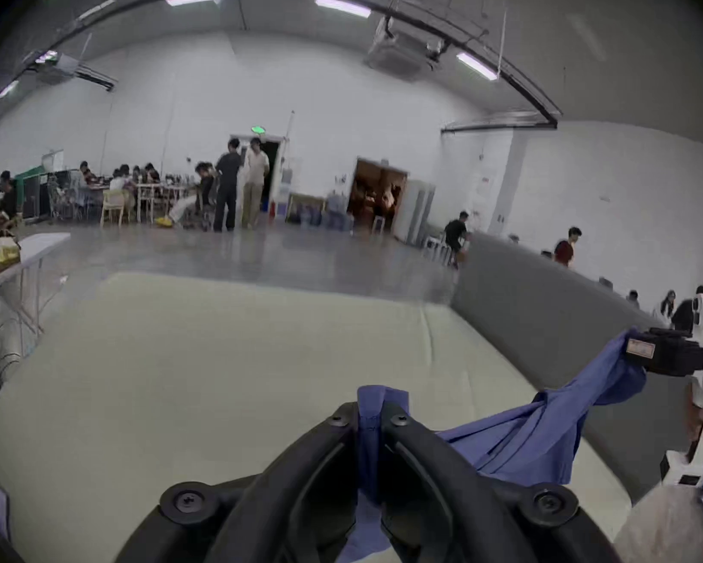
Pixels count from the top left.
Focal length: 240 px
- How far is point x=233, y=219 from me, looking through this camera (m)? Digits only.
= 3.94
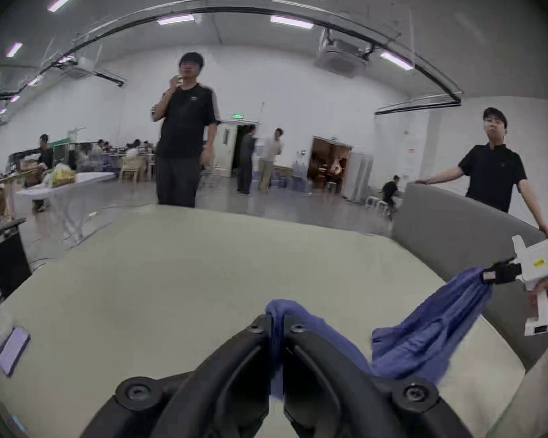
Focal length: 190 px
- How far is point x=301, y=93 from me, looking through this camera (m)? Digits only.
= 6.09
